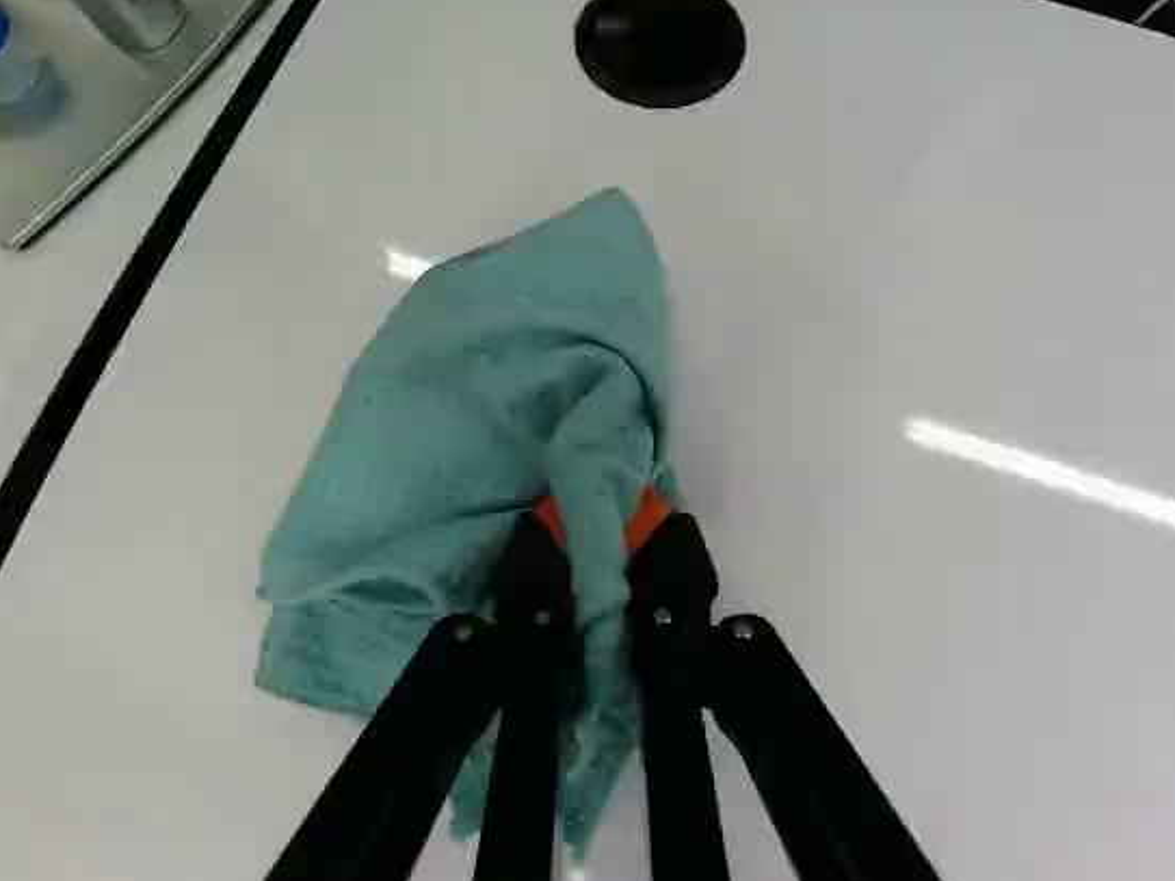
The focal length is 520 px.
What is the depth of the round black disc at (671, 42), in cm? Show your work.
Actual size ≈ 9.0 cm
Endpoints: (574, 42), (745, 42)
Size in pixels = 745 − 574 = 171 px
Depth = focal length × actual size ÷ size in pixels = 520 × 9.0 ÷ 171 = 27.4 cm
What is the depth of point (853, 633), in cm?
19.7
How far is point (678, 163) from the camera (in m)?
0.25
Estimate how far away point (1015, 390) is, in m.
0.22
